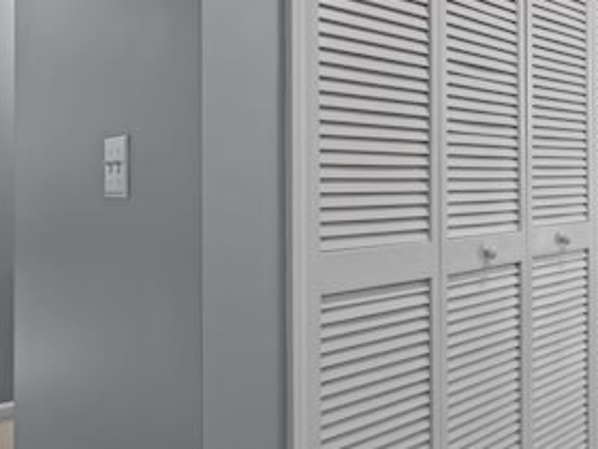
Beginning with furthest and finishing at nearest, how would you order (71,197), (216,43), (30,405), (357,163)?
(30,405) → (71,197) → (357,163) → (216,43)

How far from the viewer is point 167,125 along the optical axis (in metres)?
1.21

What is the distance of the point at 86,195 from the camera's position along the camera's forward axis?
1.57 meters

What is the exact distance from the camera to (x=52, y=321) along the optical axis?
1793 millimetres

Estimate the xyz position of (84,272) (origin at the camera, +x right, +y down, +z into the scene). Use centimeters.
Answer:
(-48, 10, 159)

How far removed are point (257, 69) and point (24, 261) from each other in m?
1.13

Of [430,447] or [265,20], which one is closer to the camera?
[265,20]

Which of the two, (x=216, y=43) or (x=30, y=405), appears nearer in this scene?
(x=216, y=43)

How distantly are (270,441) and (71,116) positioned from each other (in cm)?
89

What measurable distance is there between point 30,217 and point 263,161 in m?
0.99

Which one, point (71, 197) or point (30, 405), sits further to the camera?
point (30, 405)

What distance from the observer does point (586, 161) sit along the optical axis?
2.02 metres

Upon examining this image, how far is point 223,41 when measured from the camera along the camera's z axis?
113cm

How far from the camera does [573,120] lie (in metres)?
1.97

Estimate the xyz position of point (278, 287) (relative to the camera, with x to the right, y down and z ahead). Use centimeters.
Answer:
(-3, 11, 125)

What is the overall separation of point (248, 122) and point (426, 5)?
57 cm

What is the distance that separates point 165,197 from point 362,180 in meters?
0.40

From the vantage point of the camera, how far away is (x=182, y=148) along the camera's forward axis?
46.0 inches

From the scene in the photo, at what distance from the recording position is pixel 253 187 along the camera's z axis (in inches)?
47.1

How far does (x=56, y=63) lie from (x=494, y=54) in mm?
1106

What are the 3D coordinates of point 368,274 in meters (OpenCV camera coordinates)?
(0.15, 0.10, 1.38)

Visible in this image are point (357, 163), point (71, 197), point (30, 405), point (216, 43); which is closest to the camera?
point (216, 43)

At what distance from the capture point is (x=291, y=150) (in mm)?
1216
